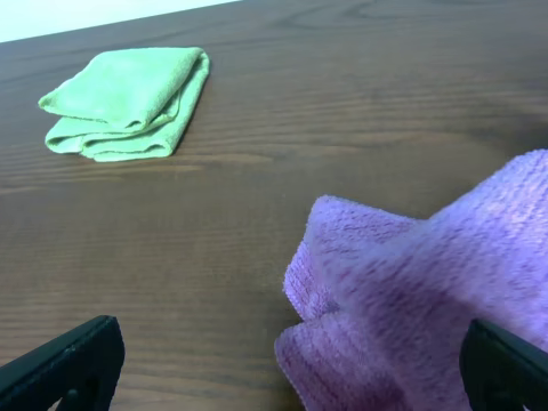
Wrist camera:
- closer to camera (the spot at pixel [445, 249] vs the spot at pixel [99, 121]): the spot at pixel [445, 249]
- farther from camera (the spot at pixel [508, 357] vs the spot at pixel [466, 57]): the spot at pixel [466, 57]
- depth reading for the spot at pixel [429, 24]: 402 millimeters
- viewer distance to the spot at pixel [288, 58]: 410 millimeters
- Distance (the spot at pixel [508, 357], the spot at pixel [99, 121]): 371 millimeters
